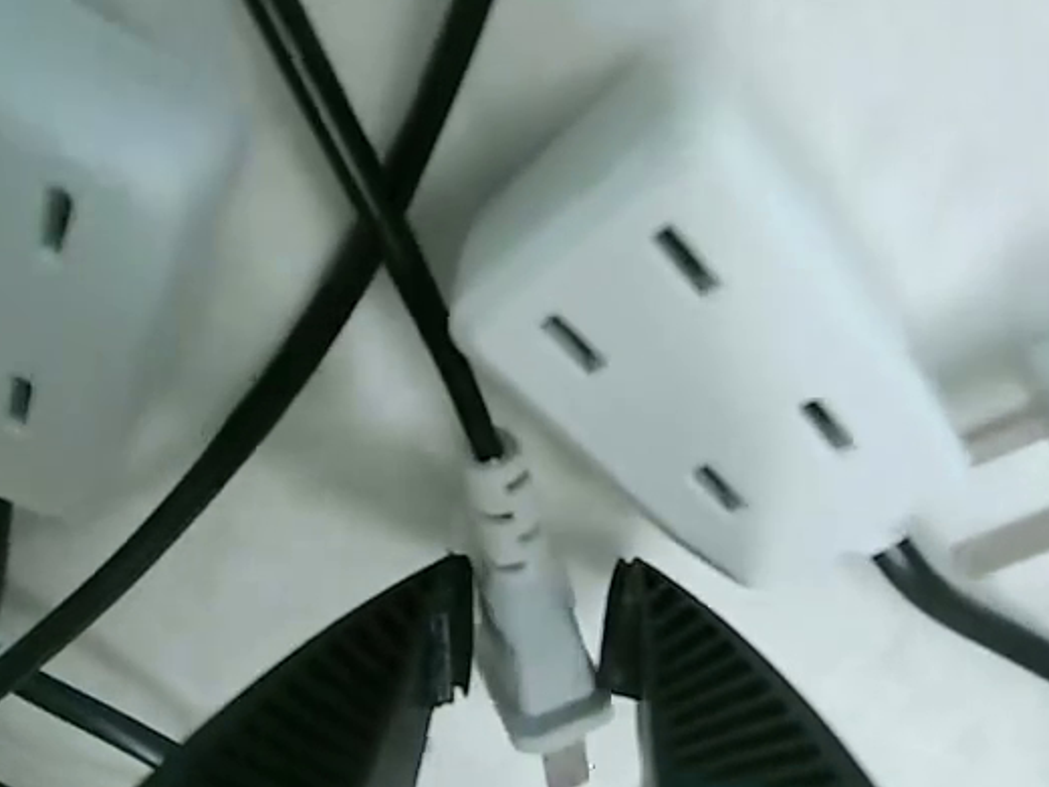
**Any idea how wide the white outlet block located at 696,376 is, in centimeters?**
3.2

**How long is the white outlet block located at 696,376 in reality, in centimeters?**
5.5

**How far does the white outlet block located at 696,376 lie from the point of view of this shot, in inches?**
3.4

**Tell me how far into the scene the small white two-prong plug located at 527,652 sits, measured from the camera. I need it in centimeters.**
12.2

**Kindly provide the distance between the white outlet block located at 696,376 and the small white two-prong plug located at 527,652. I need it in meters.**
0.051

